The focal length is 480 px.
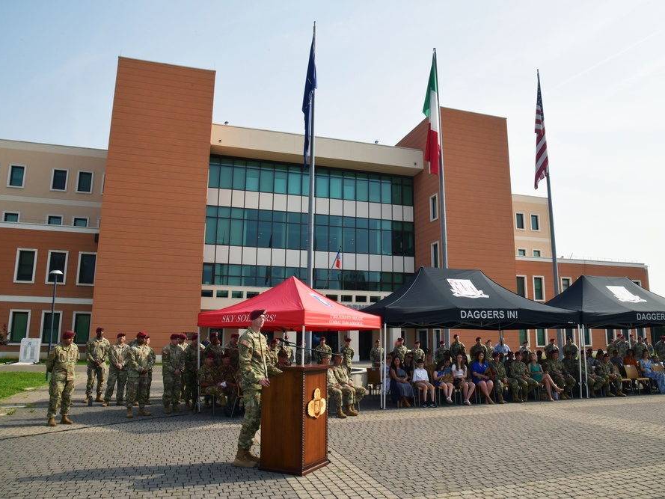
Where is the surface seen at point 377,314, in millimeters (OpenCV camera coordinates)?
(1178, 1701, 12654)

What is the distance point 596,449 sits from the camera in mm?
7282

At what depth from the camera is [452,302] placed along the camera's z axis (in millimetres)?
13053

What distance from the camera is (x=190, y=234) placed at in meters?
32.1

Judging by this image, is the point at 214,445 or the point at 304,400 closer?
the point at 304,400

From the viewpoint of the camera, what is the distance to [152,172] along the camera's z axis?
3191 centimetres

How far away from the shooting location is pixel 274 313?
10521 millimetres

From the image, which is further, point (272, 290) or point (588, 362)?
point (588, 362)

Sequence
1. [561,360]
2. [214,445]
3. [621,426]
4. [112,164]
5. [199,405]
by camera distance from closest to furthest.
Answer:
[214,445] < [621,426] < [199,405] < [561,360] < [112,164]

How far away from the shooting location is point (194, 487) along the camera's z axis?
17.7 ft

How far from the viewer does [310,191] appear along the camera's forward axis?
1663 centimetres

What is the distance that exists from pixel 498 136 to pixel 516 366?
2941 cm

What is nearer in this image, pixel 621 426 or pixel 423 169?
pixel 621 426

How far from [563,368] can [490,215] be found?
2428 cm

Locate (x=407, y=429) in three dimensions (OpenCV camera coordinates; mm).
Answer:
(1407, 3384, 9069)

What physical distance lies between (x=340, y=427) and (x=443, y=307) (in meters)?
4.74

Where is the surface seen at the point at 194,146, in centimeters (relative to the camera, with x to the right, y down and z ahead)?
(-929, -694, 3284)

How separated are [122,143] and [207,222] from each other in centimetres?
741

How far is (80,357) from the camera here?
30287mm

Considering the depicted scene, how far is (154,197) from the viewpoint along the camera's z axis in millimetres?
31872

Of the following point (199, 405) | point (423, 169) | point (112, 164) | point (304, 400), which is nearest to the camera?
point (304, 400)

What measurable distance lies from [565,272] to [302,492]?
142 feet

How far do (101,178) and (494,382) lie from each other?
116ft
